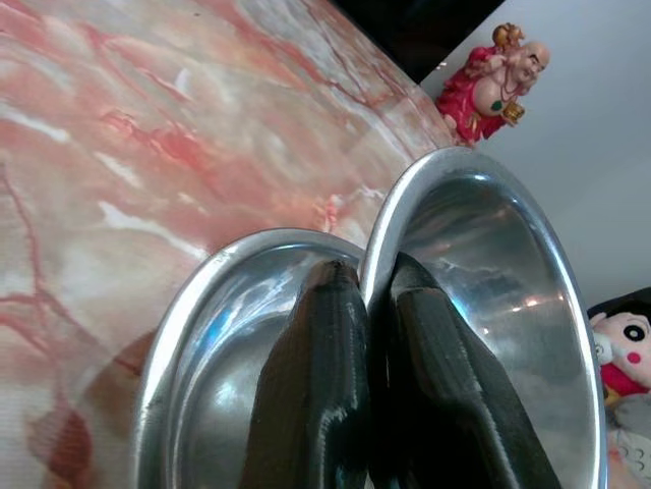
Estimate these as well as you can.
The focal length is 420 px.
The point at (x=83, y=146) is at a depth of 18.8 centimetres.
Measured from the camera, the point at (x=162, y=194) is 20.3 centimetres away.
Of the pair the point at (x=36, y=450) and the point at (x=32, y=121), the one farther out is the point at (x=32, y=121).
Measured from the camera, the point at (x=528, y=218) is 15.0 centimetres away.
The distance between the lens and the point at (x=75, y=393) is 12.9 centimetres.
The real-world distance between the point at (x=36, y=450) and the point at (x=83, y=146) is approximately 12.9 centimetres.
